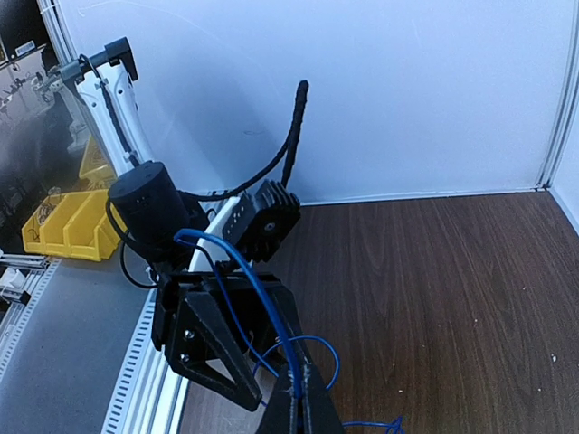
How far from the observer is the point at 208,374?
173 millimetres

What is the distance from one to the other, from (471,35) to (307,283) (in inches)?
20.07

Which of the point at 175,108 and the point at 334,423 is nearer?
the point at 334,423

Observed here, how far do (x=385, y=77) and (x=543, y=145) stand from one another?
0.407 m

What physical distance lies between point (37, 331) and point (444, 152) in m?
0.939

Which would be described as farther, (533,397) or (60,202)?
(60,202)

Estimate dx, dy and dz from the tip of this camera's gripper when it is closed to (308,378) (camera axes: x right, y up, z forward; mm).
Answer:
(2, 8, -13)

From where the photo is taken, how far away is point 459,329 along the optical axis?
1.216ft

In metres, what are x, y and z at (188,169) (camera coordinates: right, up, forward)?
(-0.240, 0.104, 0.667)

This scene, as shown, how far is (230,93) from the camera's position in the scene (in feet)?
1.756

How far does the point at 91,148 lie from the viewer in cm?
85.6

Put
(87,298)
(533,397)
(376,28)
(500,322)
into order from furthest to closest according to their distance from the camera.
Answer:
(87,298)
(376,28)
(500,322)
(533,397)

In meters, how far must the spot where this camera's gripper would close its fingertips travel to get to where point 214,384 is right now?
0.103

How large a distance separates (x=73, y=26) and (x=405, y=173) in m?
0.770

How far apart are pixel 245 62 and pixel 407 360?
1.752 feet

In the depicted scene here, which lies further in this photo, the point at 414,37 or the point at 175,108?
the point at 175,108

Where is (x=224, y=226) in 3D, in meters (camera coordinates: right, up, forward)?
(-0.045, -0.007, 0.197)

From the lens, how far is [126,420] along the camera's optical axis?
33.0 centimetres

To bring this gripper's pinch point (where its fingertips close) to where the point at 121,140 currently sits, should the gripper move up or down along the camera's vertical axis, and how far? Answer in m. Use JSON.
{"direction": "up", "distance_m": 0.137}

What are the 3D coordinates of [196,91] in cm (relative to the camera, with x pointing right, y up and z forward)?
(-18.6, 23.6, 53.5)

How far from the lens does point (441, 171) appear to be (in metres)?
0.603

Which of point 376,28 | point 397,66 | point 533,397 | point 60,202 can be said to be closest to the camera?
point 533,397

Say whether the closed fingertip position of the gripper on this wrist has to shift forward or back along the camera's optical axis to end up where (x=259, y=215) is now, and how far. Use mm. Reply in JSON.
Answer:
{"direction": "forward", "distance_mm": 93}

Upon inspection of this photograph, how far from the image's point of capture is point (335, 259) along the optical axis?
1.658 feet

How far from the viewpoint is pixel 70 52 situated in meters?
0.462

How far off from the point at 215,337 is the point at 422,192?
597 millimetres

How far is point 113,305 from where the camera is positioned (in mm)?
494
